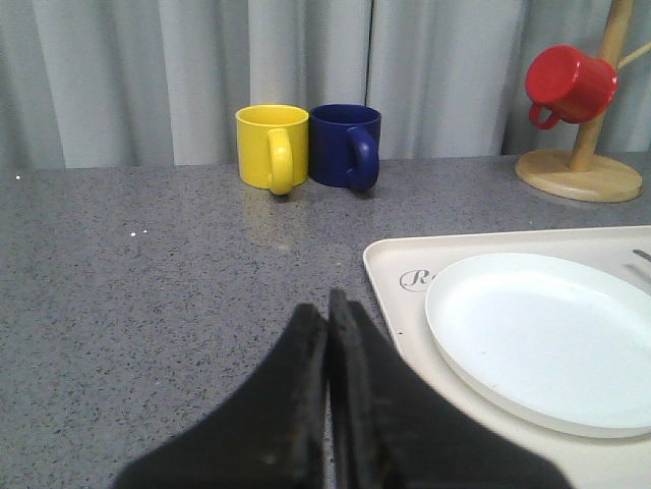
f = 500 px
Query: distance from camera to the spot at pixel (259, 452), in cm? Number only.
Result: 6.1
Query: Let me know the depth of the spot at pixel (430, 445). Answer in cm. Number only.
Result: 6.3
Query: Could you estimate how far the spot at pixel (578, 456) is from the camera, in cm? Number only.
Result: 28.9
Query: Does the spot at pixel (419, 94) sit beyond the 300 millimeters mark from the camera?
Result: yep
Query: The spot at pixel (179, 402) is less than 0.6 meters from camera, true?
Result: yep
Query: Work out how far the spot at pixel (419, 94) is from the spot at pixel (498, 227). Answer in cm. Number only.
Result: 23.6
